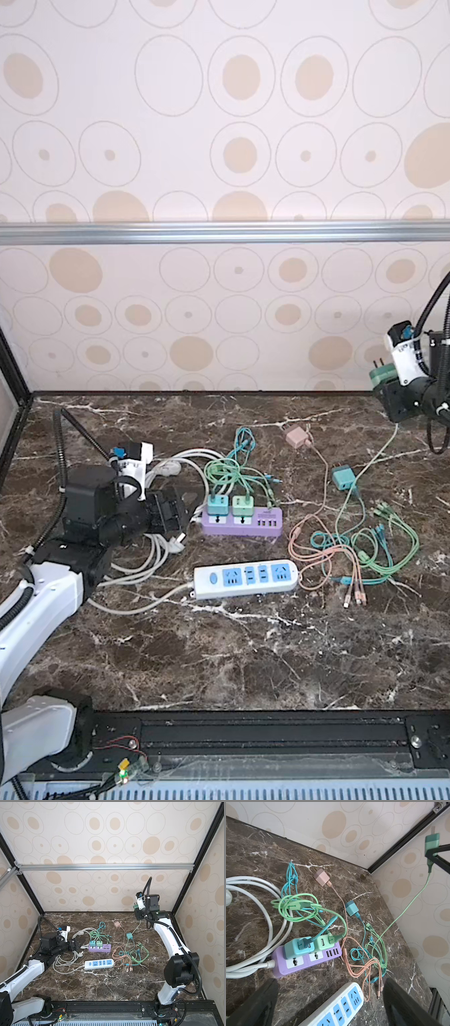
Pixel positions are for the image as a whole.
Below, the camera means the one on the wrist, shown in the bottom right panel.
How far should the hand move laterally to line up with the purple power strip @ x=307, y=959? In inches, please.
Left 1.7 inches
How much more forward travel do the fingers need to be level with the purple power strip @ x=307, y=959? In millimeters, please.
About 127 millimeters
